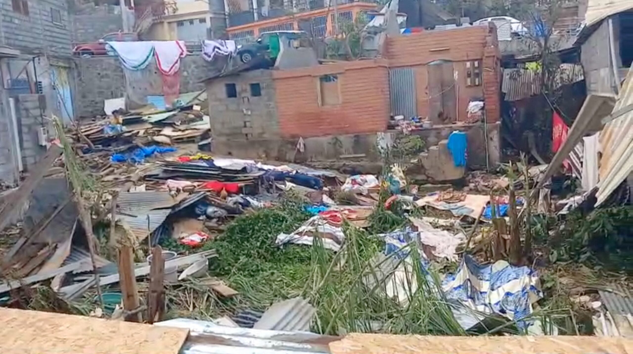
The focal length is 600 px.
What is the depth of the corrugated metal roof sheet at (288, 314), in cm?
358.6
